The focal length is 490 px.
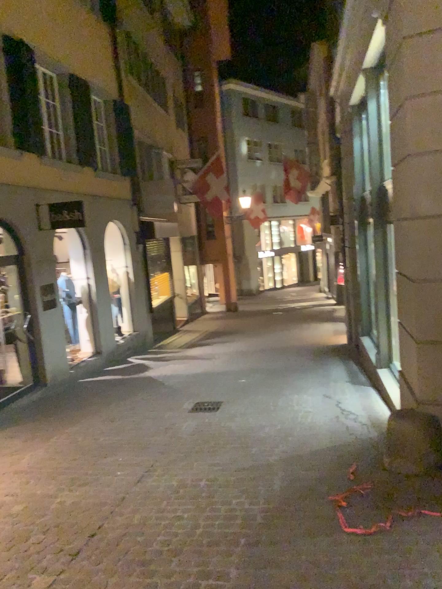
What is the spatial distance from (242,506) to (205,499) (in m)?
0.31

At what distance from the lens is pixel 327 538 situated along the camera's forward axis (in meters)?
2.87

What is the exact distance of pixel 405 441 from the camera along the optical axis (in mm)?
3645

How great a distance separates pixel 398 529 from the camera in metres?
2.87

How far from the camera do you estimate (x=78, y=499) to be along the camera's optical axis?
12.3ft

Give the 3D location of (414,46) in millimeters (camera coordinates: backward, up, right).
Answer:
(-3455, 1710, 1372)

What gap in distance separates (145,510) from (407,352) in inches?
89.2

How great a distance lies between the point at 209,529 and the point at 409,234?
8.07ft

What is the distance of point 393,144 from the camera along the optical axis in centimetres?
375

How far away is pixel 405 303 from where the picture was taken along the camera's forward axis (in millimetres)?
3707

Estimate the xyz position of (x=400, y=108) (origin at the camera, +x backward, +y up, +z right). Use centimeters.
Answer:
(-363, 134, 134)

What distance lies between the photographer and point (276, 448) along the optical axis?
445 centimetres

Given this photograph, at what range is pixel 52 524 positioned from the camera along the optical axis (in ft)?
11.1

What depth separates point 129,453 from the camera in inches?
182

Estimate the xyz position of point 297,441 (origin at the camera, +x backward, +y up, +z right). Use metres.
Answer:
(-4.57, -1.44, 0.72)
